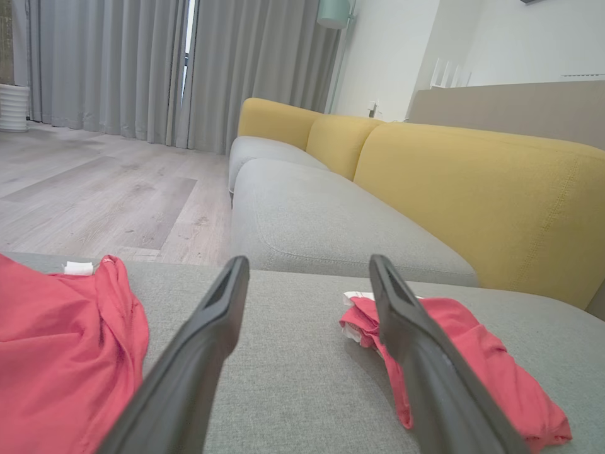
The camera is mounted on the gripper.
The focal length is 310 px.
How far is it from point (315, 133) over to point (599, 348) in inches? Leave out the unit.
Answer:
94.1
So how far away from us is point (140, 244) in this picture in inches? Leave out the unit.
Answer:
46.6
Based on this photo, what's the distance between point (263, 120) and point (140, 244) in inches? Leave out the unit.
Answer:
72.5
Point (43, 388) — depth in inches? Leave out the unit.
Answer:
7.0
Determine whether point (242, 143) is located at a distance greater than 40 in from the camera.
Answer:
yes
How far from the camera would you say point (599, 348) is in inches? Leave out the unit.
Answer:
16.0
